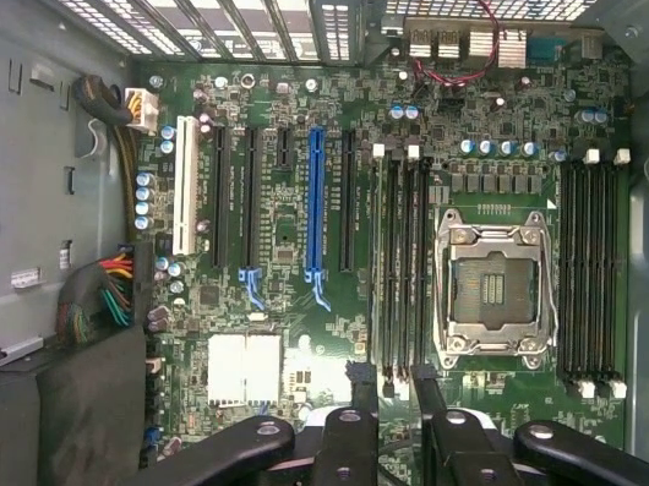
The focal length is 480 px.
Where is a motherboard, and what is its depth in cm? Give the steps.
Pixel: (341, 216)
Edges: (158, 259), (628, 250)
Apparent span = √((628 − 158)² + (259 − 250)²) = 470 px
Actual span ≈ 30.7 cm
Distance = focal length × actual span ÷ apparent span = 480 × 30.7 ÷ 470 = 31.4 cm
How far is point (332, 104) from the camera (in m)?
0.317
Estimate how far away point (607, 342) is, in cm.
31.6
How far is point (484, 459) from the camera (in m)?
0.090
